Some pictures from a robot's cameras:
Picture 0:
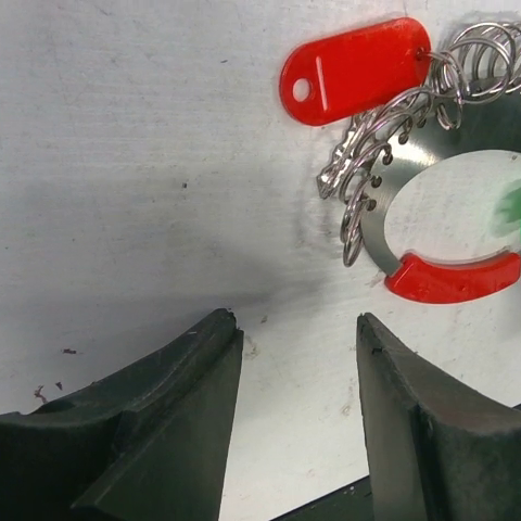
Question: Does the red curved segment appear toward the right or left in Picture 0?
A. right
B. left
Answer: A. right

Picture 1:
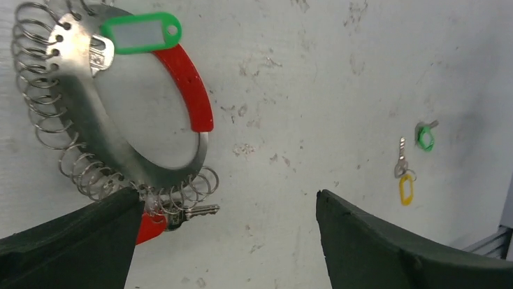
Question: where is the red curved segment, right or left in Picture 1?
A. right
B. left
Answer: B. left

